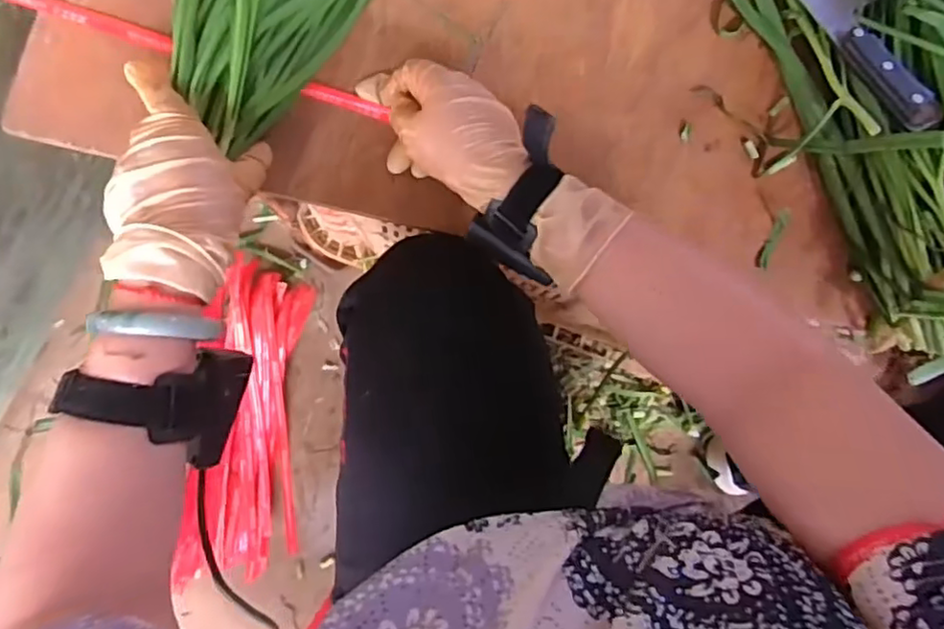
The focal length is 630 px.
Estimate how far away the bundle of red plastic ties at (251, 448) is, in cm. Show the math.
Edges: (240, 253), (193, 579)
Actual size ≈ 40.9 cm
Size in the image = sqrt((240 - 193)^2 + (579 - 253)^2) = 329 px
Distance = focal length * actual size / size in the image = 630 * 40.9 / 329 = 78.3 cm
